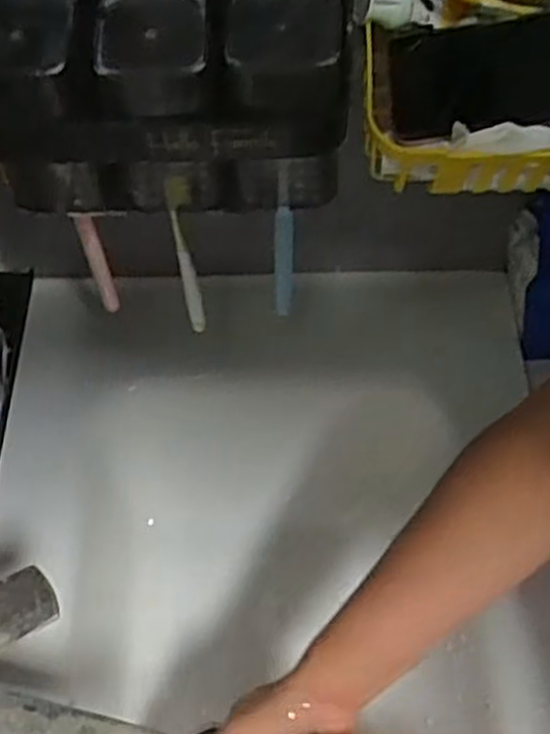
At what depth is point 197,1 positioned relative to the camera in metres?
0.453

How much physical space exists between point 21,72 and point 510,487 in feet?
1.129

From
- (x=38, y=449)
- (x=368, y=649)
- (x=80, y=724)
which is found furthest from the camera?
(x=38, y=449)

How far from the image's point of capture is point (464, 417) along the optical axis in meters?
0.738

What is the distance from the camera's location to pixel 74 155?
0.469 meters

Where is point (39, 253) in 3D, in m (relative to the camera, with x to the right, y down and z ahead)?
(-0.216, -0.103, 0.732)

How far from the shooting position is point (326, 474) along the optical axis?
2.398ft

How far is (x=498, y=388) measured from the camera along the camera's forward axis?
735 millimetres

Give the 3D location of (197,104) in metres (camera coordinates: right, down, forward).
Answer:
(-0.043, -0.143, 0.445)

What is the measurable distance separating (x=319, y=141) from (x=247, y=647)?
1.459ft

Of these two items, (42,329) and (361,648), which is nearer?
(361,648)

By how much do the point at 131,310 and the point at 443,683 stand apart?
1.386ft

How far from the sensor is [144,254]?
70.3cm

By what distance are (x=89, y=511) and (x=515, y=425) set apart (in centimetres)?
41.1

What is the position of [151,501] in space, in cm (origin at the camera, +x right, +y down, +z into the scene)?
(-11.4, 12.4, 72.4)

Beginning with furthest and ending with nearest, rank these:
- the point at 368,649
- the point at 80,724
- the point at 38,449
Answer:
1. the point at 38,449
2. the point at 368,649
3. the point at 80,724

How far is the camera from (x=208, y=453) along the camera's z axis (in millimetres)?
734

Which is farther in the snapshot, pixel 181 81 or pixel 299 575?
pixel 299 575

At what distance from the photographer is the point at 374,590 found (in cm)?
47.7

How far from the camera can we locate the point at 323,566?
2.367ft

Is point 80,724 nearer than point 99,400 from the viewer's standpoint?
Yes

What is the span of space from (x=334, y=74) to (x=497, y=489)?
0.243 metres

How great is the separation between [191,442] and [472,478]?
0.335 m
